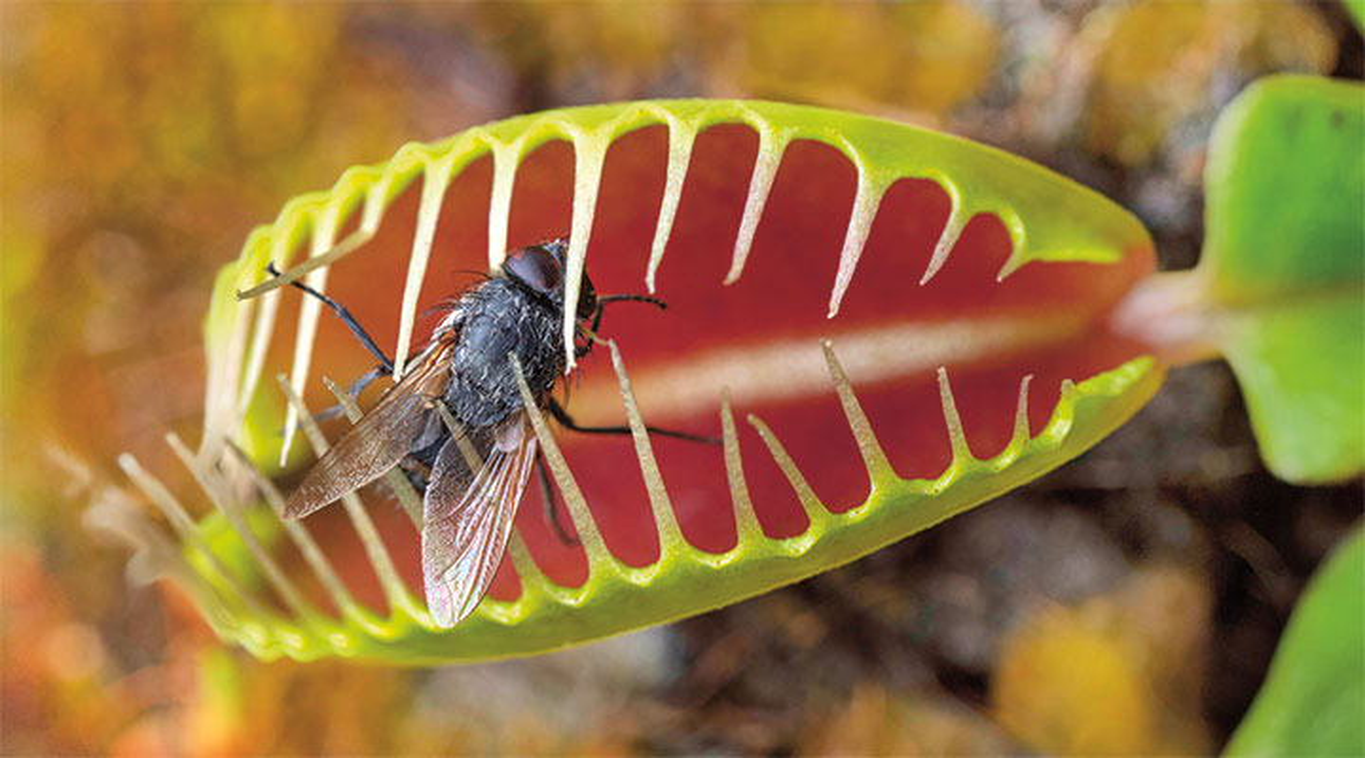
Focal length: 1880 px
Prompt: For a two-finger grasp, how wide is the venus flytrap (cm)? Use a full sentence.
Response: A gripper closing on the venus flytrap needs an opening of about 1.2 centimeters.

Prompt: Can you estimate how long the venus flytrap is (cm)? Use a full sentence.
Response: Measured along its longest side, the venus flytrap is about 2.8 centimeters.

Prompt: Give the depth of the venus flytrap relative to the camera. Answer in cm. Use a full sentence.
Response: The z-distance from the camera to the venus flytrap is 4.7 centimeters.

